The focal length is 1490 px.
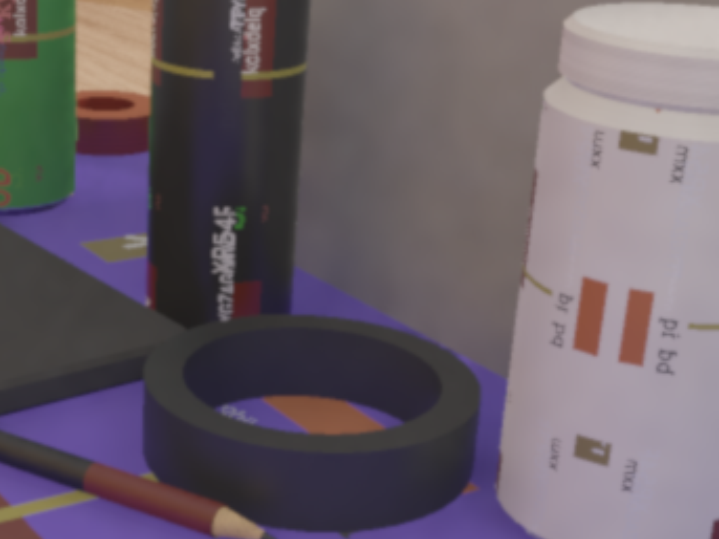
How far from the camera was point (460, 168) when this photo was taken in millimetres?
508

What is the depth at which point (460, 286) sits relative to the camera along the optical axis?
0.517m

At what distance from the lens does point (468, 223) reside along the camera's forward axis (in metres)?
0.509

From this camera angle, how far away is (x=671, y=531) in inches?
15.01

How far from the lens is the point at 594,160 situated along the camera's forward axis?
0.359 metres

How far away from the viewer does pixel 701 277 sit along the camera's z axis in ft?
1.175

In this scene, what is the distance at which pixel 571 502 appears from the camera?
0.385 m

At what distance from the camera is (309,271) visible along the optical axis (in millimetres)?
589
